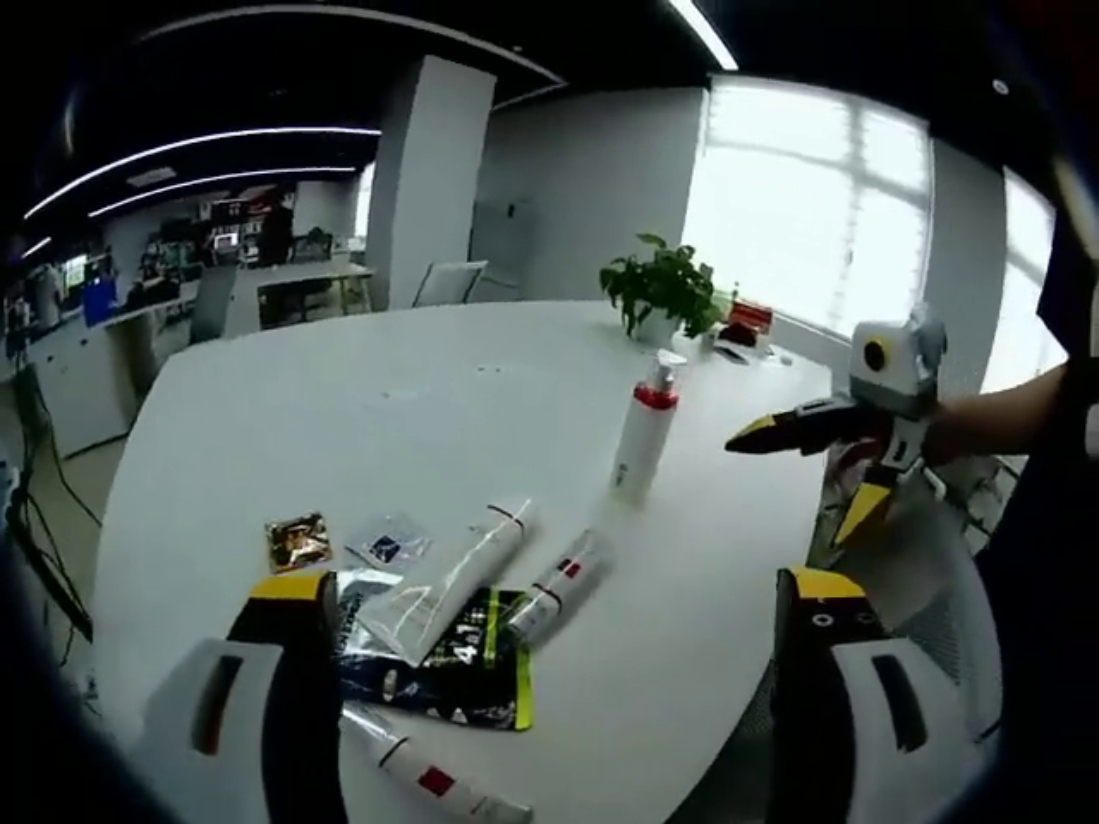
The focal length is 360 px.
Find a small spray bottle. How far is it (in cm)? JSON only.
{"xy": [655, 402], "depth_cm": 34.5}
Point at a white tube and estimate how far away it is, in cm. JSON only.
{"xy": [414, 613], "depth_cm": 21.8}
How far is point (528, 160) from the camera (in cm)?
299.7
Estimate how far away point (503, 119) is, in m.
3.052
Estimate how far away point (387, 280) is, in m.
2.515
